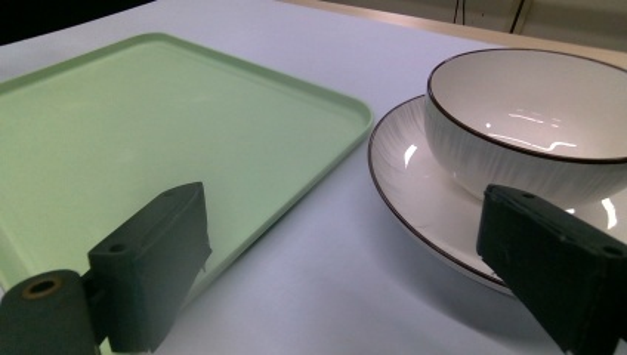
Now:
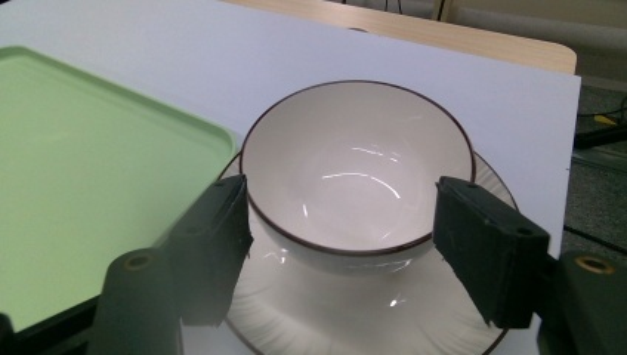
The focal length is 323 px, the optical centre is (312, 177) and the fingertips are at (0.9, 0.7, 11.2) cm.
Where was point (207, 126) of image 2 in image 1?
[338, 98]
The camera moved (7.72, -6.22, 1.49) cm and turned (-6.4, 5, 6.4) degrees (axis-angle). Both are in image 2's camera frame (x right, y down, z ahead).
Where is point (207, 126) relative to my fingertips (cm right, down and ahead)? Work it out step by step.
In image 1: (338, 98)
Lens distortion: small
With the camera's turn undone = (338, 98) rotated by (6.4, -5, -6.4) degrees = (299, 58)
Disparity in x = 299 - 207 = 92 px
Pixels from centre = 299 - 312 = -13 px
Depth = (focal length × move right - pixels from centre × move ahead) / disparity = (323 × 7.72 - (-13) × 1.49) / 92 = (2493.56 - (-19.37)) / 92 = 2512.93 / 92 = 27.3 cm
Right of the camera = (x - centre x) × depth / focal length = (207 - 312) × 27.3 / 323 = -8.9 cm
Down from the camera = (y - centre y) × depth / focal length = (126 - 177) × 27.3 / 323 = -4.3 cm
From the fingertips = (right, down, depth) - fingertips = (-8.9, -4.3, 27.3) - (0.9, 0.7, 11.2) = (-9.8, -5.0, 16.1) cm
Would the fingertips close on that exact spot? no
